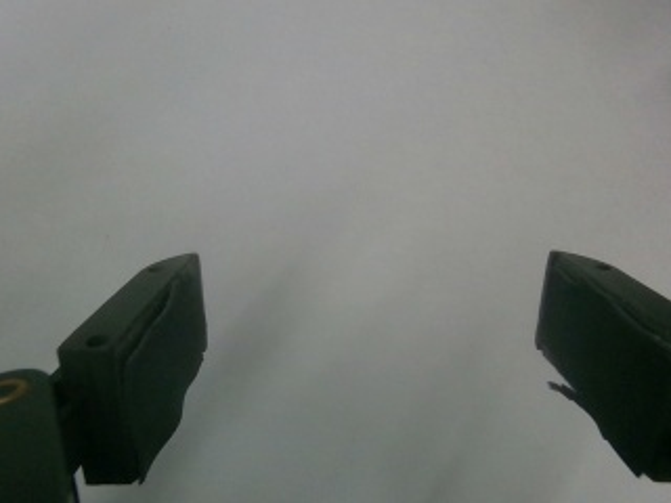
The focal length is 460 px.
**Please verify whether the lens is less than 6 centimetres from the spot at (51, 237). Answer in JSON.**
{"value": false}

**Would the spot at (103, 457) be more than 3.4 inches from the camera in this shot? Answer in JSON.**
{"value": false}

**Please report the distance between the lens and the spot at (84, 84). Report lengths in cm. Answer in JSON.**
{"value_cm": 16}

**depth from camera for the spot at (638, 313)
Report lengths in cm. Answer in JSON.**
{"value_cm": 7}

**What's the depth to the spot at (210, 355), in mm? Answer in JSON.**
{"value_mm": 147}

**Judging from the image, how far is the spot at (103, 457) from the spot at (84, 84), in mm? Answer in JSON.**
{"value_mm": 141}

